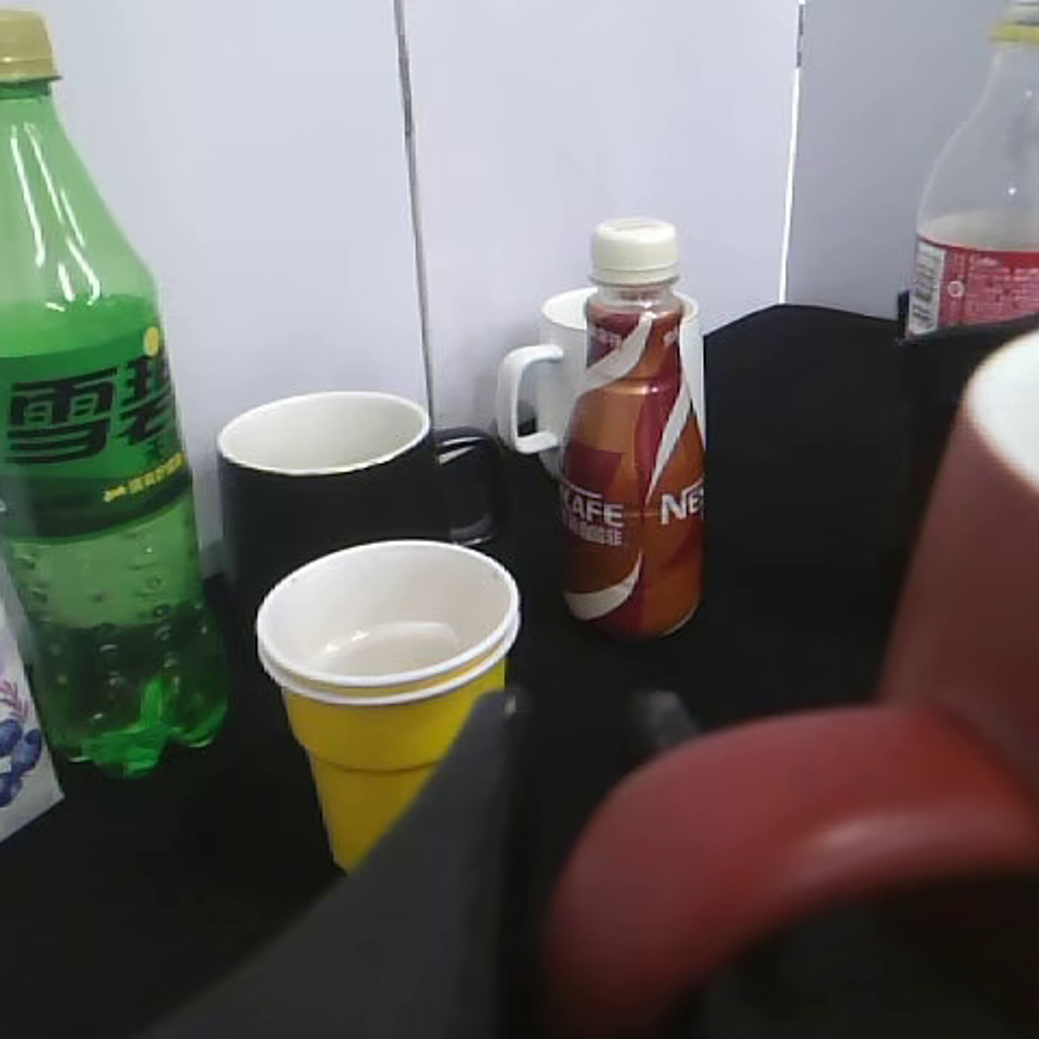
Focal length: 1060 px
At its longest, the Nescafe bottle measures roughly 16.0 cm.
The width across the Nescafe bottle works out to 4.9 cm.
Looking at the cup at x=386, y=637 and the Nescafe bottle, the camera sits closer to the cup.
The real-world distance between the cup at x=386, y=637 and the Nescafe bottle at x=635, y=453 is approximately 11.9 cm.
